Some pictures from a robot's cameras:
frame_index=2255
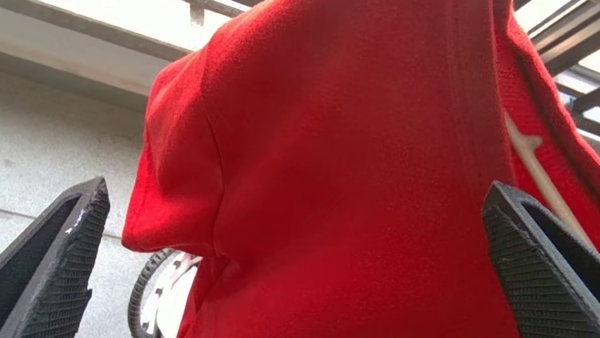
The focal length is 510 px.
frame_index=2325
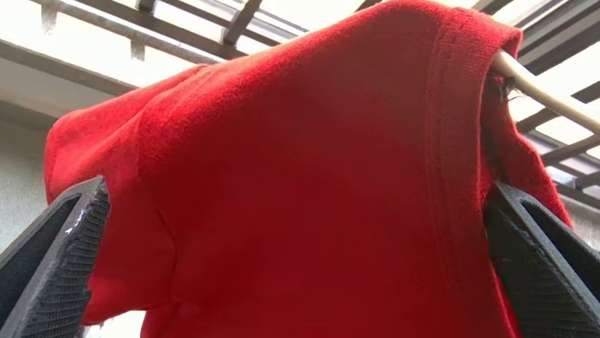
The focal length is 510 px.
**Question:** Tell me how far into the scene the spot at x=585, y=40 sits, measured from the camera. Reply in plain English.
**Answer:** Approximately 73.7 cm.

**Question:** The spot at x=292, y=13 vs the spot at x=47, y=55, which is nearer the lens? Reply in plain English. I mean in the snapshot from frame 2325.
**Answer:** The closer one is the spot at x=47, y=55.

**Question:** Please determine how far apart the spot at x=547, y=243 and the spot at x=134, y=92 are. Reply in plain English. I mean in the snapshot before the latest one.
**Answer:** Roughly 77.9 cm in a straight line.

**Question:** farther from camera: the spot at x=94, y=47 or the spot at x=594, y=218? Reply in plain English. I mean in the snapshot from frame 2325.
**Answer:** The spot at x=594, y=218, I'd say.

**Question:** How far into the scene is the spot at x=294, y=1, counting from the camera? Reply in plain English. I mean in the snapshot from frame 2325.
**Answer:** I'd say 77.1 cm.

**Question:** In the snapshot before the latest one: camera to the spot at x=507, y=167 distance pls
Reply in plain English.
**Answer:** 13.7 cm or so.

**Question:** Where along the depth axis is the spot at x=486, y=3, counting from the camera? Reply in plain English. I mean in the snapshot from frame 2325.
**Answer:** It's about 69.2 cm away.

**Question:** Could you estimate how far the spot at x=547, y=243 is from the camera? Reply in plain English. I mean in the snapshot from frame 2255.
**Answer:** 10.2 cm, roughly.

